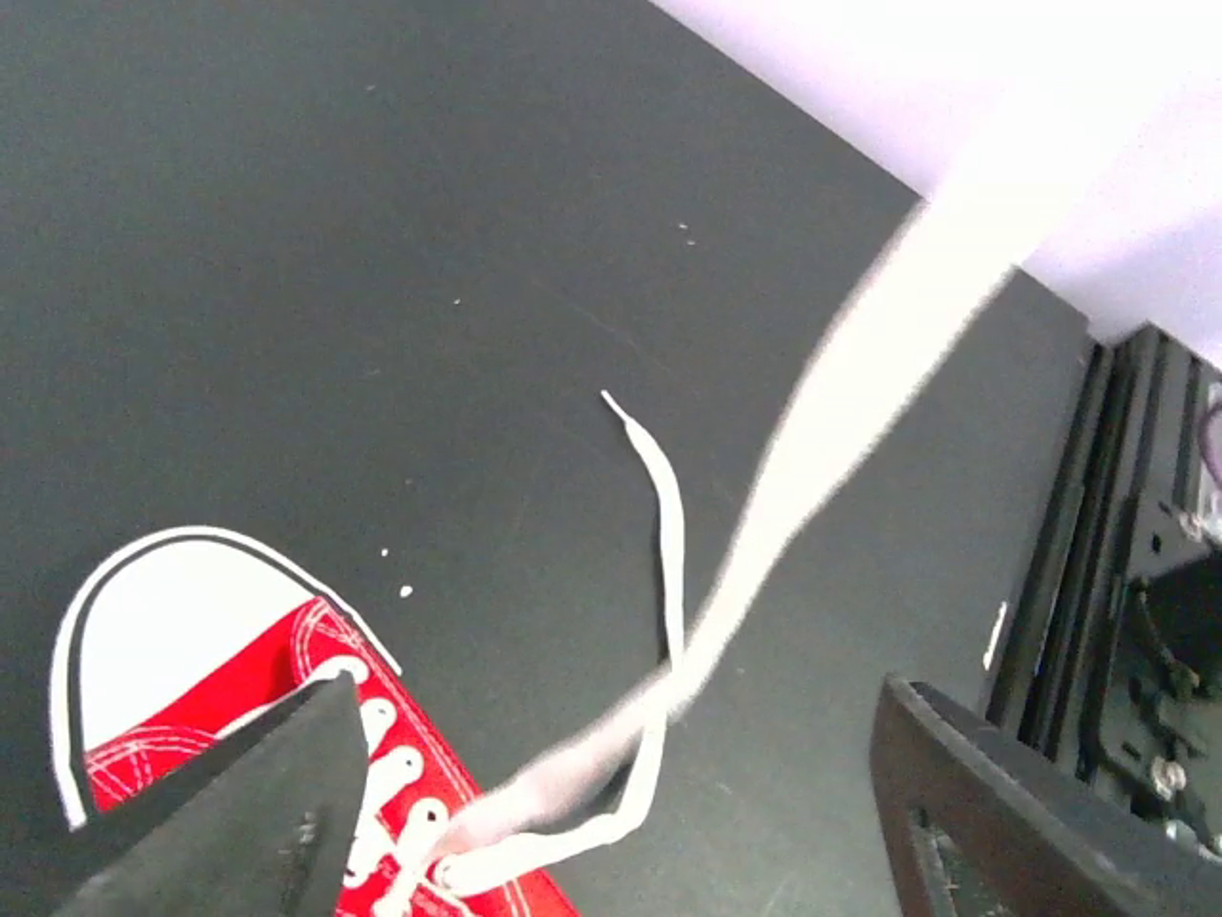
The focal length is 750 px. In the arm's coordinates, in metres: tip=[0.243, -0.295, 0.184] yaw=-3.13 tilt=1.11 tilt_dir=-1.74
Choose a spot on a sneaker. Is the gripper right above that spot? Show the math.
Sneaker: pixel (197, 629)
Spot straight below the gripper: (461, 856)
Offset right in the image ≈ -0.077 m
Offset up in the image ≈ 0.055 m
Image right, in the arm's axes = (cos(yaw), sin(yaw)) = (cos(-3.13), sin(-3.13)) = (-1.000, -0.012)
Image up, in the arm's axes = (-sin(yaw), cos(yaw)) = (0.012, -1.000)
Move = offset right · image right + offset up · image up = -0.077 · (-1.000, -0.012) + 0.055 · (0.012, -1.000) = (0.078, -0.054) m
New position = tip + move = (0.243, -0.295) + (0.078, -0.054) = (0.321, -0.349) m
Length of the move = √(0.078² + (-0.054)²) = 0.095 m
Lined up (within 0.02 m)? 0.095 ≥ 0.02, so no
